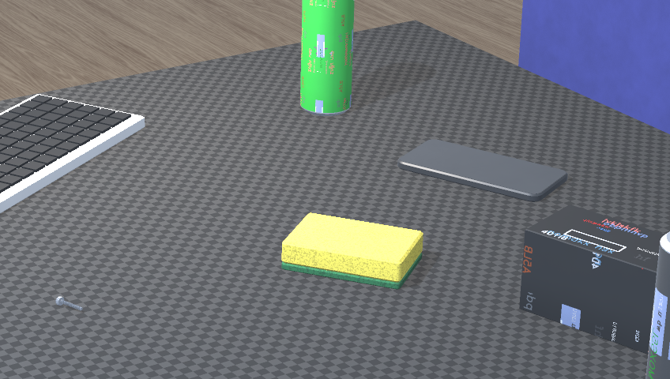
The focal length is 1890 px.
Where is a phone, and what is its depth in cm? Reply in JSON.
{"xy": [483, 170], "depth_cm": 180.8}
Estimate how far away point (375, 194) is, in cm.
176.7
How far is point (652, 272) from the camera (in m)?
1.462
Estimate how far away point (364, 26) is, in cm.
469.2
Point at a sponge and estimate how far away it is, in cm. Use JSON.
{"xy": [352, 250], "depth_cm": 159.0}
